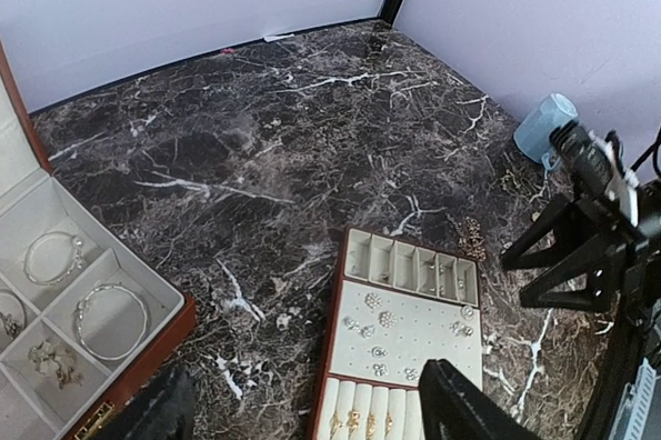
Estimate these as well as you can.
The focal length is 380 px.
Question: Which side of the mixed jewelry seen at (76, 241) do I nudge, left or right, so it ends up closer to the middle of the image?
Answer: Left

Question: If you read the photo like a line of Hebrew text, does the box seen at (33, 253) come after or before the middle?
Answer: After

